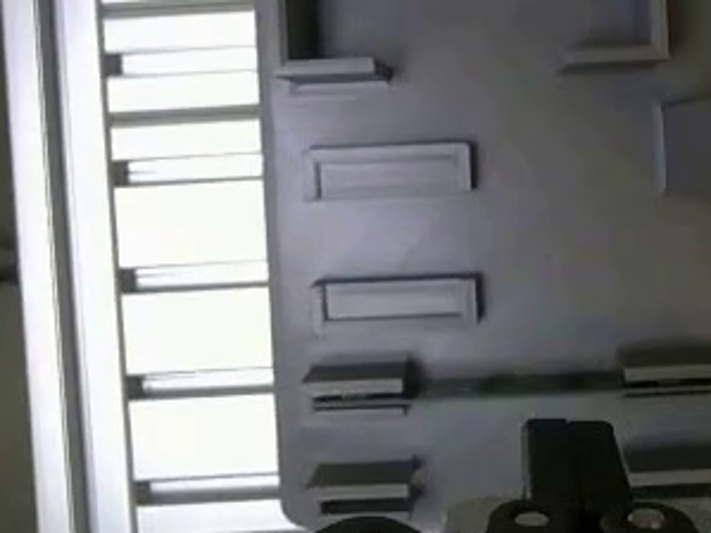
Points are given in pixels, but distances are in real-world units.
<question>need distance point <39, 124> to point <448, 179>
Tell me briefly.</question>
<answer>Looks like 15.3 cm.</answer>
<question>need distance point <693, 151> to point <360, 291>
Tell me briefly.</question>
<answer>Looks like 12.8 cm.</answer>
<question>need distance point <167, 331> to point <552, 13>
Tell me briefly.</question>
<answer>Looks like 18.3 cm.</answer>
<question>Point <360, 291> and point <693, 151>: which is further from the camera? Tell me briefly.</question>
<answer>Point <360, 291> is more distant.</answer>
<question>What depth would a depth sensor at the camera report for point <39, 124>? Tell me briefly.</question>
<answer>About 36.0 cm.</answer>
<question>What depth does the camera see point <167, 331> at? Tell me briefly.</question>
<answer>It's roughly 36.5 cm from the lens.</answer>
